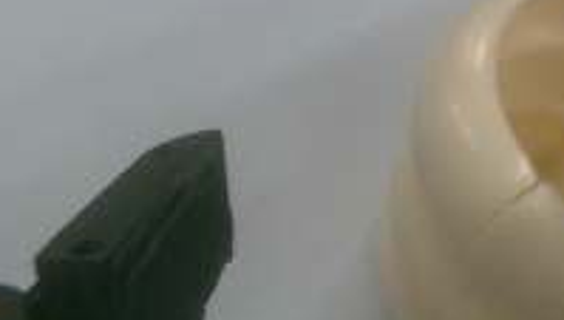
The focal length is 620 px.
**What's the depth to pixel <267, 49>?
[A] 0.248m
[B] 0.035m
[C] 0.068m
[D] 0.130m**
[A] 0.248m

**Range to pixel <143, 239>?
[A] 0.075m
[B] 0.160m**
[A] 0.075m

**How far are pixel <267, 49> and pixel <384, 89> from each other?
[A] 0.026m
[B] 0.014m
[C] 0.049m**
[C] 0.049m

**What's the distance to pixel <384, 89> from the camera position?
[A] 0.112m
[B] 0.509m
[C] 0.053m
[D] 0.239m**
[D] 0.239m

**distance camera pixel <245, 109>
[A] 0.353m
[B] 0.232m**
[B] 0.232m

